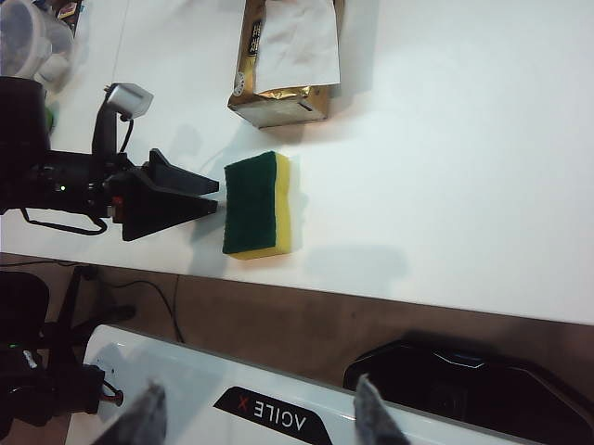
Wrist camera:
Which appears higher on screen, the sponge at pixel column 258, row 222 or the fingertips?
the sponge at pixel column 258, row 222
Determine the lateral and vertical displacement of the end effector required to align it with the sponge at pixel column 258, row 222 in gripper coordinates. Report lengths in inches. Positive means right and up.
[-1.7, -5.6]
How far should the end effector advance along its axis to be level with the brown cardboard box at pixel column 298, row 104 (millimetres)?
352
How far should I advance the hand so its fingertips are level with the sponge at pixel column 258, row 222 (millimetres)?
301
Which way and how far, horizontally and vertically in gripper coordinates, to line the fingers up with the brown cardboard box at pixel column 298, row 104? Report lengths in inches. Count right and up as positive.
[-0.1, -1.5]
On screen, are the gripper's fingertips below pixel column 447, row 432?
no
